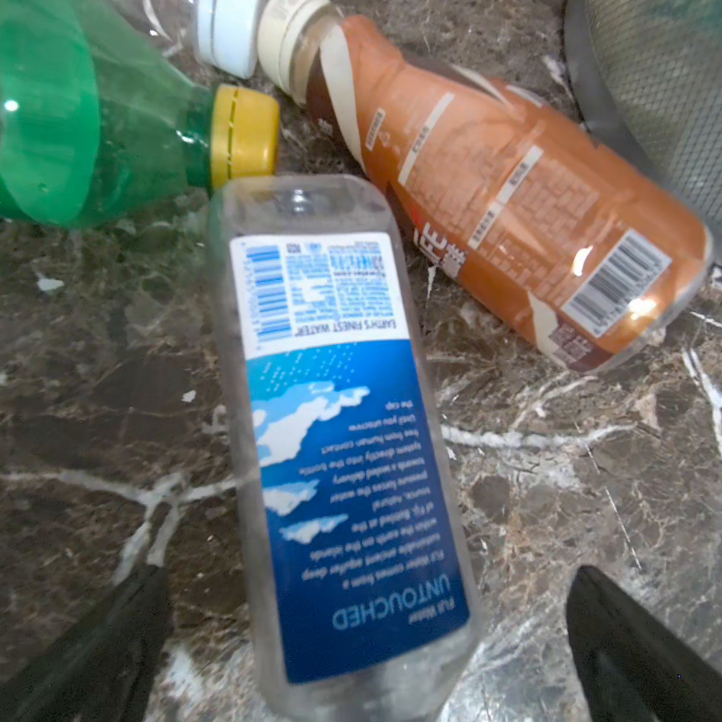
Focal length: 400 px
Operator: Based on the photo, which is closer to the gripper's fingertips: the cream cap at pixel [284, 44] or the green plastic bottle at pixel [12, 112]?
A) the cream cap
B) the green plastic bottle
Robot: B
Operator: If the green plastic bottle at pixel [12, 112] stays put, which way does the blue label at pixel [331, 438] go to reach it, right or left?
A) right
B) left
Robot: B
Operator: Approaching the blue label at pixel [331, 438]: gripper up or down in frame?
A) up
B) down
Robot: A
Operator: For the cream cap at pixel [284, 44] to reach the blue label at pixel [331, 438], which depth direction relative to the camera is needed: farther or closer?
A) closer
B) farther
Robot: A
